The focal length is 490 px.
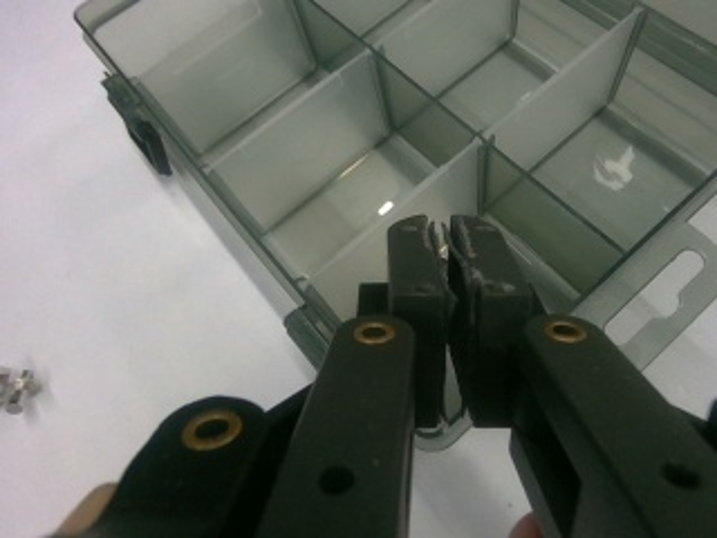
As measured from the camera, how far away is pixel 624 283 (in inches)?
4.29

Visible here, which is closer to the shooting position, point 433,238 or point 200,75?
point 433,238

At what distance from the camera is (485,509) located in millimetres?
131

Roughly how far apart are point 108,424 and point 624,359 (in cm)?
16.2

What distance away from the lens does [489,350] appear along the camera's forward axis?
82 mm

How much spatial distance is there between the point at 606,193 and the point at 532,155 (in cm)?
2.9

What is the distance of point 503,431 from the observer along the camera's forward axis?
13.9 cm

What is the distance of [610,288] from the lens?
108 millimetres

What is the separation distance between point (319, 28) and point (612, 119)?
0.359 feet

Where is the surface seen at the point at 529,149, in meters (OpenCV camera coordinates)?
(0.056, -0.039, 0.153)

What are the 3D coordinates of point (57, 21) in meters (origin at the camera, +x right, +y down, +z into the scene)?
(-0.149, -0.123, 0.255)

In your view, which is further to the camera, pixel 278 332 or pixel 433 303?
pixel 278 332

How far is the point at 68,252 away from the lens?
7.84 inches

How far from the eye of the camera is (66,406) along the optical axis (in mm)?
174

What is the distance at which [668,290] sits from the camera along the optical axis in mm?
142

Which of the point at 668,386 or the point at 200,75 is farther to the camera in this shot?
the point at 200,75

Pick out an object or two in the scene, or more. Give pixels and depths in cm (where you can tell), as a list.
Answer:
- compartment box [265, 169]: 15.6 cm
- small screw [444, 238]

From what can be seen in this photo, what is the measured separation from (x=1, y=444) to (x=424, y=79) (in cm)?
19.3
